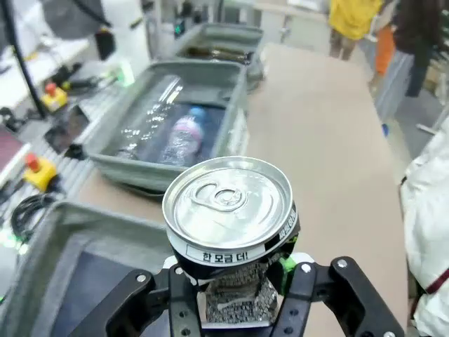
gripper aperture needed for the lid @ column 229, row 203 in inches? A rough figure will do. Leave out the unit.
2
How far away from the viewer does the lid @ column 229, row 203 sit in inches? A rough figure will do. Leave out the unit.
4
